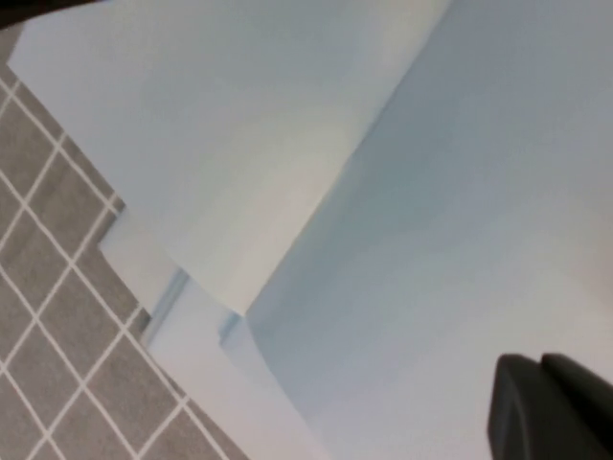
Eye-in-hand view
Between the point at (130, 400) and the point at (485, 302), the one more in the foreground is the point at (485, 302).
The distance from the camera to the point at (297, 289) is 21.7 cm.
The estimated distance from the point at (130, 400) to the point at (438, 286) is 16.3 cm.
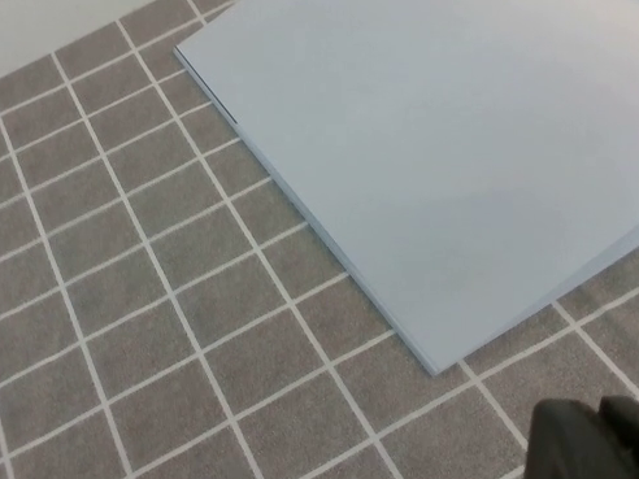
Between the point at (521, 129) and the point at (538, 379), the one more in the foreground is the point at (538, 379).
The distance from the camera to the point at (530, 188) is 39.0 cm.
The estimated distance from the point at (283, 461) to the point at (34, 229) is 20.8 cm.
